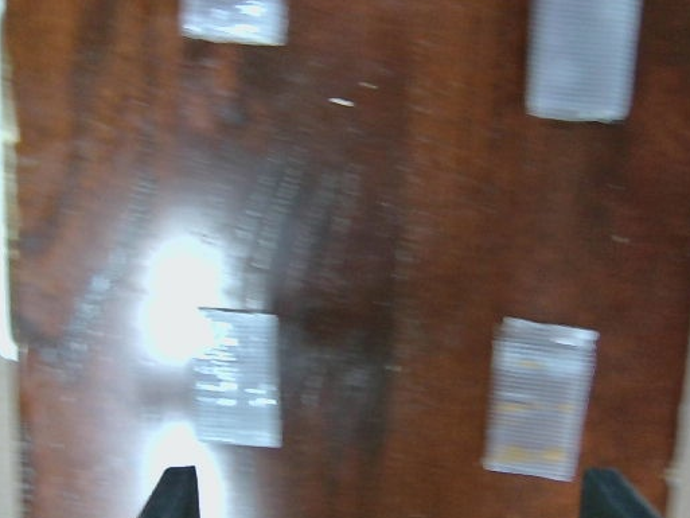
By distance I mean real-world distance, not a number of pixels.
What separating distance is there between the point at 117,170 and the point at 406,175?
0.105m

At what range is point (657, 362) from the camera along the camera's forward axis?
0.782 ft

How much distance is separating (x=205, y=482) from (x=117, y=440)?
3.8 centimetres

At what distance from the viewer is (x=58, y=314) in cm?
23.1

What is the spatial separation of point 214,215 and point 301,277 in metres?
0.039

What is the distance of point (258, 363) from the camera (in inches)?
9.18

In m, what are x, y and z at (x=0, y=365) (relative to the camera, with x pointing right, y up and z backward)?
(-0.252, -0.078, -0.445)

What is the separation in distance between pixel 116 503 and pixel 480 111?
20.4 cm

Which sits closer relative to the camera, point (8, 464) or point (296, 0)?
point (296, 0)

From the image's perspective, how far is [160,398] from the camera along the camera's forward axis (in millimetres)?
235

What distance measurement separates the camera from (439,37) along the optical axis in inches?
8.75

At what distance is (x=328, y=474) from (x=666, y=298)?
14.4 cm

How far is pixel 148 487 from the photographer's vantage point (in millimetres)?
240

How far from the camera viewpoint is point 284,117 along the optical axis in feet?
0.738

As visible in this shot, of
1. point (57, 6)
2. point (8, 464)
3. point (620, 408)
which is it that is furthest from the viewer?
point (8, 464)

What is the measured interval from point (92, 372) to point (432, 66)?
169 millimetres

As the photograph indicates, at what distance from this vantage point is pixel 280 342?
0.767 feet

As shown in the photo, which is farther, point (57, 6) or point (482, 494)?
point (482, 494)

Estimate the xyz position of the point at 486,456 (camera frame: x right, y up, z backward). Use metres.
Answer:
(0.055, -0.077, -0.241)

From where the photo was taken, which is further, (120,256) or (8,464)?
(8,464)

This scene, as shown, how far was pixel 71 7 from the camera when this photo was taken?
21.8 cm

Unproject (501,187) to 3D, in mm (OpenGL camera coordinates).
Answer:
(57, 26, -230)

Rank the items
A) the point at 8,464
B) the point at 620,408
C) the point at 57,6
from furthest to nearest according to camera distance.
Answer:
1. the point at 8,464
2. the point at 620,408
3. the point at 57,6
